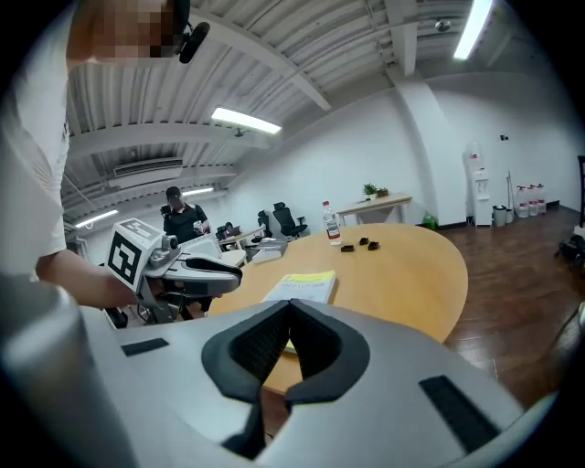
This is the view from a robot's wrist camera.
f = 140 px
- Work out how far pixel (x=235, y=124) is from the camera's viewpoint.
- Pixel (x=235, y=124) sits about 228.4cm away.
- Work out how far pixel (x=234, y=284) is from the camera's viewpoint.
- Pixel (x=234, y=284) sits about 18.5cm away.
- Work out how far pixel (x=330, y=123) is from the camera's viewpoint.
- Pixel (x=330, y=123) sits about 226.6cm away.
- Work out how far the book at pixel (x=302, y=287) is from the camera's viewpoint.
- The book at pixel (x=302, y=287) sits about 39.0cm away.
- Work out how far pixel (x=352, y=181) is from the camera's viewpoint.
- Pixel (x=352, y=181) sits about 248.6cm away.
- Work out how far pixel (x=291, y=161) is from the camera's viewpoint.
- Pixel (x=291, y=161) sits about 306.2cm away.
